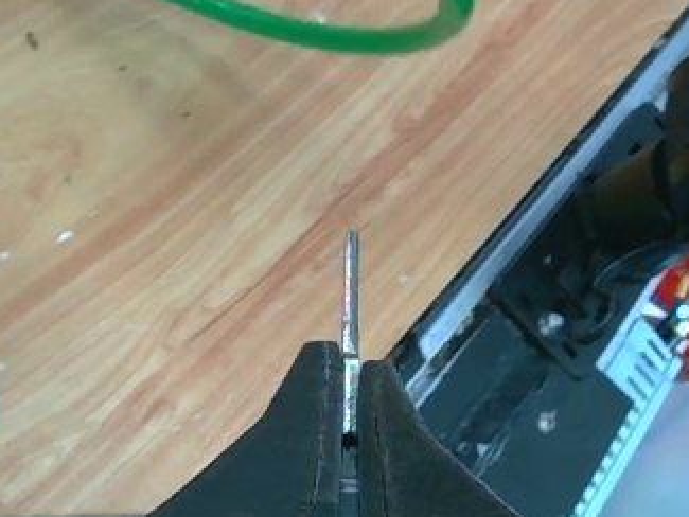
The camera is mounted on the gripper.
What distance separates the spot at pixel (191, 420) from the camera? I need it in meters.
0.385 meters
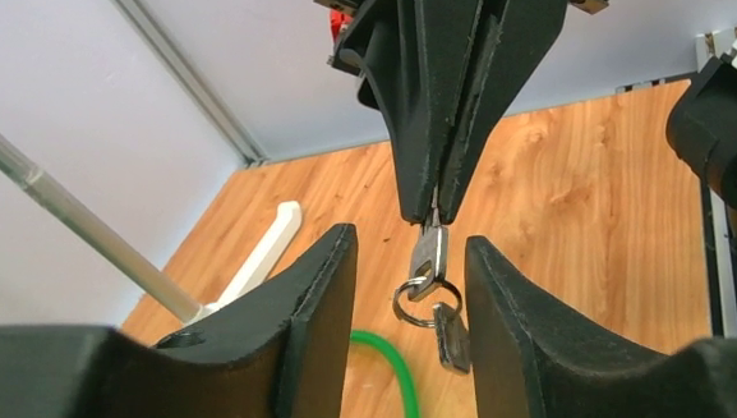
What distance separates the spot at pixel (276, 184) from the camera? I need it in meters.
0.846 meters
